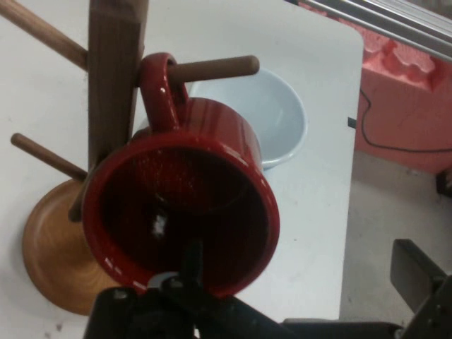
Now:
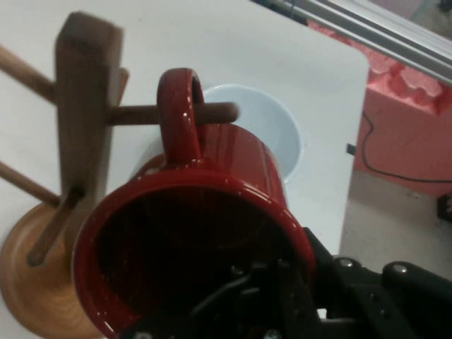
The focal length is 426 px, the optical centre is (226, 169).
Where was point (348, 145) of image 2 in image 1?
[349, 119]
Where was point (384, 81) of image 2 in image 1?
[378, 60]
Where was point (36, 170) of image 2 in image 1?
hidden
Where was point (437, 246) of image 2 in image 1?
[438, 221]
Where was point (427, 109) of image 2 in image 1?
[421, 85]
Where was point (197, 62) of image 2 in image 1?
[197, 46]
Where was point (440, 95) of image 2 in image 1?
[433, 71]
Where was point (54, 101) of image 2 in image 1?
[85, 67]
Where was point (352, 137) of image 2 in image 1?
[352, 110]
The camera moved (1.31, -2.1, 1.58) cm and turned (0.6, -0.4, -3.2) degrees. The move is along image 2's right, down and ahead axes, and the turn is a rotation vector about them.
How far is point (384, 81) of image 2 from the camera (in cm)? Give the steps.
Same point in image 1: (378, 60)
Lens distortion: small
Without the rotation = (378, 60) rotated by (-0.6, 0.4, 3.2) degrees = (387, 73)
Parallax in y = 73 - 81 = -8 px, too small to triangulate
Estimated depth ≈ 103.9 cm
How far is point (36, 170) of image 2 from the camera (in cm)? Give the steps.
Same point in image 1: hidden, so can't triangulate
Estimated depth ≈ 45.1 cm
